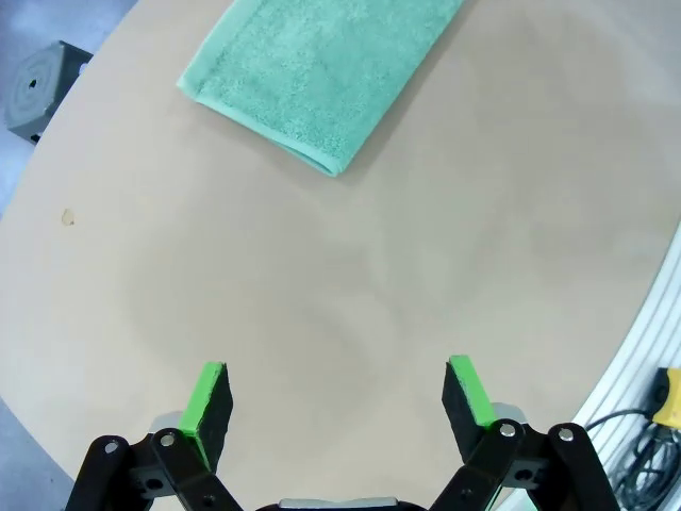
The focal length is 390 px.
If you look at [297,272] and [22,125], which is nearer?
[297,272]

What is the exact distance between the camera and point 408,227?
296 mm

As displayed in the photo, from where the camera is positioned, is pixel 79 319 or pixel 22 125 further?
pixel 22 125

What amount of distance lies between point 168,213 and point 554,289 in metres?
0.334

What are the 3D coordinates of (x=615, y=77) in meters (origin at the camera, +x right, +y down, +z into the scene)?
(0.279, -0.186, 0.286)

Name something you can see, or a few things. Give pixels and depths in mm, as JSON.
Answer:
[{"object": "towel", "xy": [319, 73], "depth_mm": 299}]

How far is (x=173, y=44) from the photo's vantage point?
1.005 ft

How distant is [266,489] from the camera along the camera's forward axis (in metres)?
0.302

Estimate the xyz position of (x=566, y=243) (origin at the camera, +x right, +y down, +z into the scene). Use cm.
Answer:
(19.4, -1.6, 29.0)

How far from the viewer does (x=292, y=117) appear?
0.300 m

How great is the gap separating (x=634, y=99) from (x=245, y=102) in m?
0.382

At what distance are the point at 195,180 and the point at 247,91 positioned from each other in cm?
8.8

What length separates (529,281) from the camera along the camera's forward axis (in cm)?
29.2

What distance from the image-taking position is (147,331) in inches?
12.08

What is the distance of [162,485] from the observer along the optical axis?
8.8 centimetres

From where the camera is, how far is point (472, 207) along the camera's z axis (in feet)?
0.965

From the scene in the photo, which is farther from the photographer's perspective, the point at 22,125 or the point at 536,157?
the point at 22,125

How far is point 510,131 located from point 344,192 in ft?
0.496
